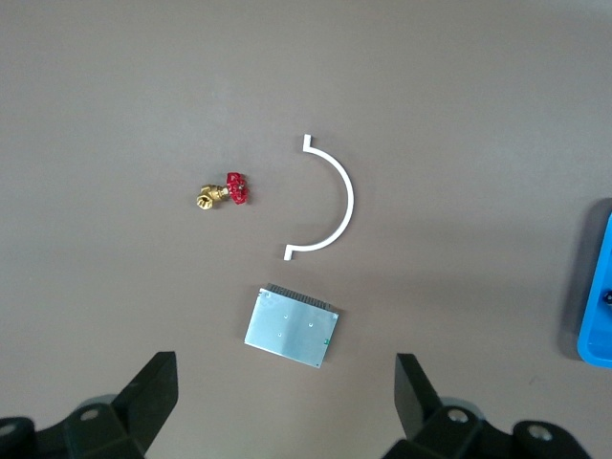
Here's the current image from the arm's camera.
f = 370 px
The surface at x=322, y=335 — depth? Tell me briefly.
From the viewpoint of this photo, the surface at x=322, y=335 is 589 millimeters away.
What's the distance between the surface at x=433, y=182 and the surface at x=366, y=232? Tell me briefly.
distance from the surface at x=433, y=182 to the surface at x=366, y=232 is roughly 130 millimeters
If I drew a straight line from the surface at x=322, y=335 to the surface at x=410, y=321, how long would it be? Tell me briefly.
The straight-line distance between the surface at x=322, y=335 and the surface at x=410, y=321 is 149 millimeters.
